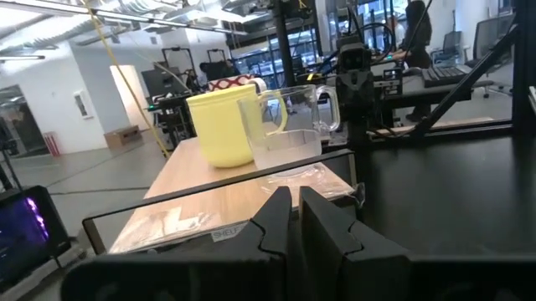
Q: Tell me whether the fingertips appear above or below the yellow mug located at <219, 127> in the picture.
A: below
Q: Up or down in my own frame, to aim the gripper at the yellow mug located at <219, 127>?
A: down
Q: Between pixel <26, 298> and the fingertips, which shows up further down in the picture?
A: pixel <26, 298>
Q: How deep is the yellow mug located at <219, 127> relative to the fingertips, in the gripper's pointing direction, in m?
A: 0.199 m
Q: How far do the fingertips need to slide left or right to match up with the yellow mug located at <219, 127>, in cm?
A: 6.7 cm left
